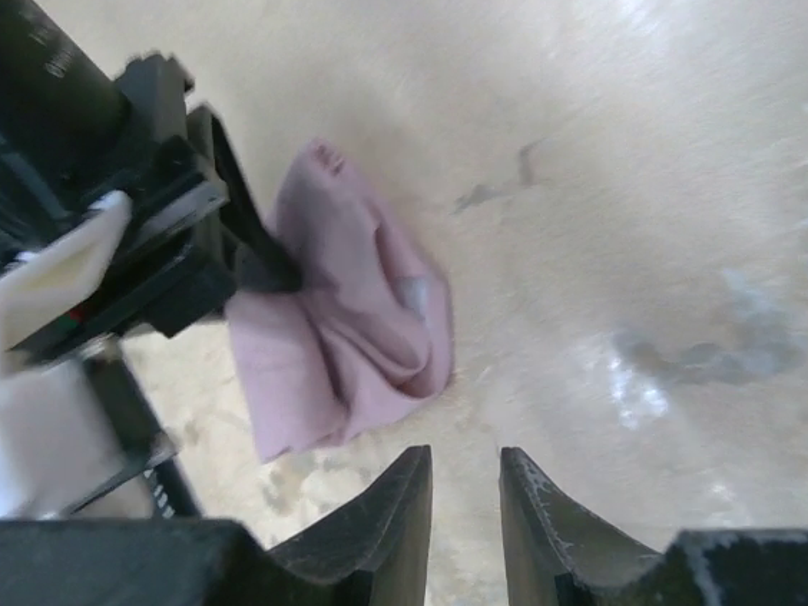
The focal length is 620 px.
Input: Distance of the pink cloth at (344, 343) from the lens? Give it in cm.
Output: 23.8 centimetres, roughly.
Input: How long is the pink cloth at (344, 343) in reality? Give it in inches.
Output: About 4.4 inches.
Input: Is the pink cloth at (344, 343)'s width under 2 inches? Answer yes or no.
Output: no
